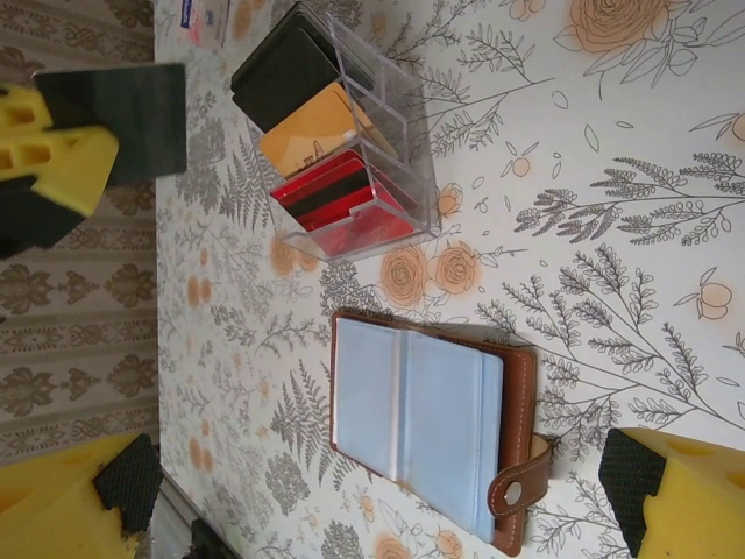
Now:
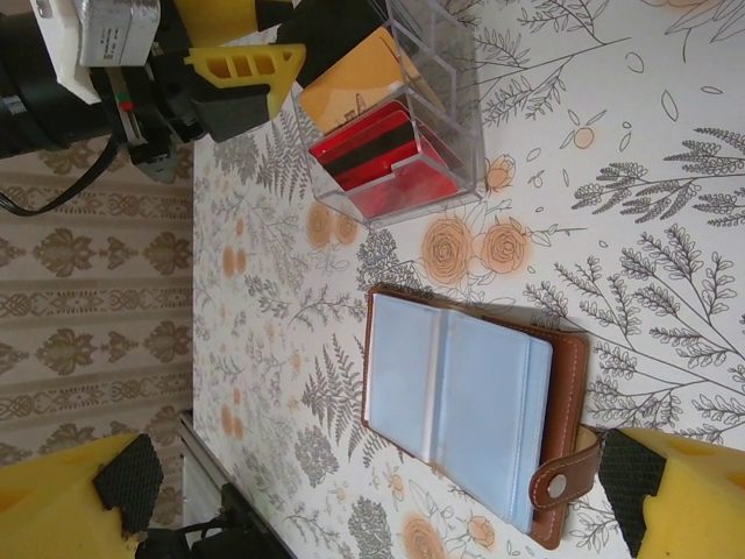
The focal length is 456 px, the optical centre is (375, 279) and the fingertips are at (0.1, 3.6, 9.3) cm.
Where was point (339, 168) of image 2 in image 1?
[300, 209]
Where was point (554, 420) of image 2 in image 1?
[509, 431]
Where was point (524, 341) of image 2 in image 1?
[477, 357]
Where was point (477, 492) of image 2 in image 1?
[443, 506]
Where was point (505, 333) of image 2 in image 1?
[460, 351]
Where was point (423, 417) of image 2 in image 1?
[388, 436]
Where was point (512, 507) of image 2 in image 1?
[475, 517]
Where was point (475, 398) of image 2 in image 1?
[436, 415]
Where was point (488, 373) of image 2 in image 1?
[446, 389]
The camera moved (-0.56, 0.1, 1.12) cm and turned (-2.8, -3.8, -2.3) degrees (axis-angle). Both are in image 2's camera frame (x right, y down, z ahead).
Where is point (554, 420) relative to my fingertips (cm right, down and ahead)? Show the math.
In image 1: (509, 431)
Lens distortion: small
With the camera's turn undone = (509, 431) rotated by (2.8, 3.8, 2.3) degrees = (534, 415)
Disparity in x = 534 − 554 = -20 px
Pixels from centre = 534 − 375 = 159 px
Depth = (focal length × move right − pixels from centre × move ahead) ÷ disparity = (456 × (-0.56) − 159 × 1.12) ÷ (-20) = (-255.36 − 178.08) ÷ (-20) = -433.44 ÷ (-20) = 21.7 cm
Right of the camera = (x − centre x) × depth ÷ focal length = (554 − 375) × 21.7 ÷ 456 = 8.5 cm
Down from the camera = (y − centre y) × depth ÷ focal length = (420 − 279) × 21.7 ÷ 456 = 6.7 cm
From the fingertips = (right, down, depth) − fingertips = (8.5, 6.7, 21.7) − (0.1, 3.6, 9.3) = (8.4, 3.1, 12.4) cm
Between the fingers? no
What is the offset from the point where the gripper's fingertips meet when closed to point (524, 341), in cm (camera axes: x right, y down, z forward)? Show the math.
In image 1: (477, 357)
Lens distortion: small
With the camera's turn undone = (477, 357) rotated by (2.8, 3.8, 2.3) degrees = (506, 340)
Disparity in x = 506 − 524 = -18 px
Pixels from centre = 506 − 375 = 131 px
Depth = (focal length × move right − pixels from centre × move ahead) ÷ disparity = (456 × (-0.56) − 131 × 1.12) ÷ (-18) = (-255.36 − 146.72) ÷ (-18) = -402.08 ÷ (-18) = 22.3 cm
Right of the camera = (x − centre x) × depth ÷ focal length = (524 − 375) × 22.3 ÷ 456 = 7.3 cm
Down from the camera = (y − centre y) × depth ÷ focal length = (341 − 279) × 22.3 ÷ 456 = 3.0 cm
From the fingertips = (right, down, depth) − fingertips = (7.3, 3.0, 22.3) − (0.1, 3.6, 9.3) = (7.2, -0.6, 13.0) cm
Between the fingers? no
